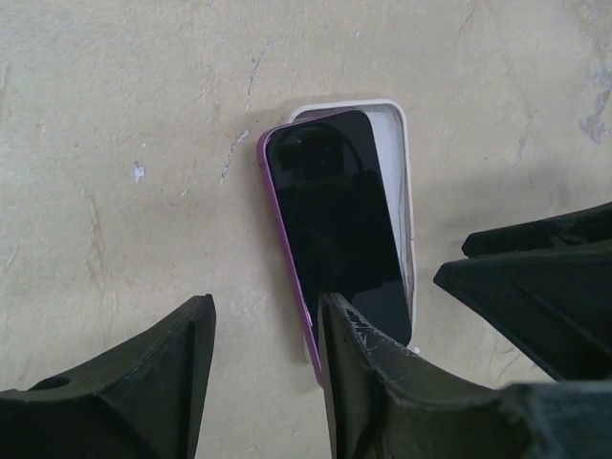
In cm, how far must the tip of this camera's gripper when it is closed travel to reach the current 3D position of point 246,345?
8.8

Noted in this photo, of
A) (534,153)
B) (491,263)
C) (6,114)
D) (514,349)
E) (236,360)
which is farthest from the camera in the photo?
(514,349)

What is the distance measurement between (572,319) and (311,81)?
16.5 centimetres

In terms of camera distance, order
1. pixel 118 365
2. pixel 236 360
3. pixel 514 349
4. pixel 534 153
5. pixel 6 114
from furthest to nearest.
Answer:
1. pixel 514 349
2. pixel 534 153
3. pixel 236 360
4. pixel 6 114
5. pixel 118 365

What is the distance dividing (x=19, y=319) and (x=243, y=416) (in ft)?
0.412

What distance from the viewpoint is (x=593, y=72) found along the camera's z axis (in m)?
0.321

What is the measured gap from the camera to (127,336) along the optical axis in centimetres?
19.5

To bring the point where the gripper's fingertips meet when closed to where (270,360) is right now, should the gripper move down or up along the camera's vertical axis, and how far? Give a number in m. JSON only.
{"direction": "down", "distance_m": 0.048}

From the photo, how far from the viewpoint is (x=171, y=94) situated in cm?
18.8

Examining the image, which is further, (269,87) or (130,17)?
(269,87)

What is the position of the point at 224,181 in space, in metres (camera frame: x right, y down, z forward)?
(-0.041, -0.024, 0.205)

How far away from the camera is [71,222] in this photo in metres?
0.177

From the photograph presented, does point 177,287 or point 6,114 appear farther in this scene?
point 177,287

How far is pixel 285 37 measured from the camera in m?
0.209

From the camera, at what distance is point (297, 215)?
21.0cm

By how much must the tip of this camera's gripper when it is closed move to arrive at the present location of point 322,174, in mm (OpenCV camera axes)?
(22, -55, 66)

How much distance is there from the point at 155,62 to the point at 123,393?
0.161 metres

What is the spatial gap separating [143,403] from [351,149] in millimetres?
173

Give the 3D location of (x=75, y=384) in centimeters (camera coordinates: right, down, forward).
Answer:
(-3.9, 2.6, 6.8)

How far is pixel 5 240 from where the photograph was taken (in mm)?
167

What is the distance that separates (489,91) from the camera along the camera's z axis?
0.276 m

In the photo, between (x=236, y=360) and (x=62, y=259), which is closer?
(x=62, y=259)

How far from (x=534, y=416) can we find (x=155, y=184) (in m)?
0.185

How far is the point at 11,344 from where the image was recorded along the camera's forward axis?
0.569 feet

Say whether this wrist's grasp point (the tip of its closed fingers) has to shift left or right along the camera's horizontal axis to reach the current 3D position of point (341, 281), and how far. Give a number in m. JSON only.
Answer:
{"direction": "right", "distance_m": 0.034}

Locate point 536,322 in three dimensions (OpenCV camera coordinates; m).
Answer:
(0.102, 0.041, 0.185)

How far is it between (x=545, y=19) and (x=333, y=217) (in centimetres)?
21.6
